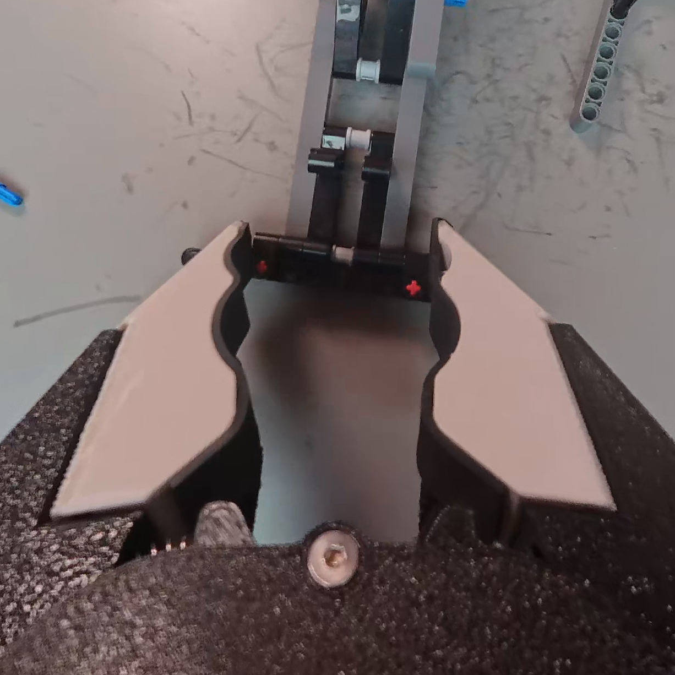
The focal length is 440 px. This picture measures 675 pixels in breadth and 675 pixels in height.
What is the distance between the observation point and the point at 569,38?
0.15 metres

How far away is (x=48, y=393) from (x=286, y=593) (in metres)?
0.06

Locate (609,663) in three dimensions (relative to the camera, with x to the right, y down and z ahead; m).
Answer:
(0.027, 0.031, 0.049)

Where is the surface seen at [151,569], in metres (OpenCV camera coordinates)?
(-0.021, 0.025, 0.056)

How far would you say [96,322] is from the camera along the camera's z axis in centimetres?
15.8

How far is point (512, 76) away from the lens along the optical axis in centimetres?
14.8

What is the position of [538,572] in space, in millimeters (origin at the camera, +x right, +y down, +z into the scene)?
(23, 26, 55)

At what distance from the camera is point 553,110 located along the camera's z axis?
0.15 m

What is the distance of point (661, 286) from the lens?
14.5 cm

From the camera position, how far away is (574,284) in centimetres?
14.7

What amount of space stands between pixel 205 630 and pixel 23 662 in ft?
0.06

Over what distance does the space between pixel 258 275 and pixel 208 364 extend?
0.06 m

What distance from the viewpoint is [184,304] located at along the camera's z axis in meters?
0.10

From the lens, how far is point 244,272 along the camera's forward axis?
0.396ft

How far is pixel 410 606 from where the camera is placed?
0.05m
